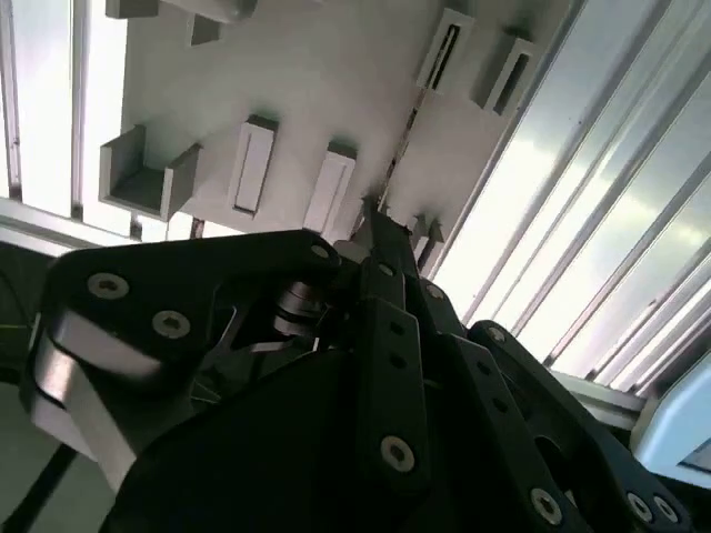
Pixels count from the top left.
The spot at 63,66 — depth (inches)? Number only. 9.6
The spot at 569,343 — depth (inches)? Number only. 13.0
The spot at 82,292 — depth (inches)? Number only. 2.8
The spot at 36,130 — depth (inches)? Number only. 10.4
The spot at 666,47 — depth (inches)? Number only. 8.9
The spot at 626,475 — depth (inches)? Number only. 3.4
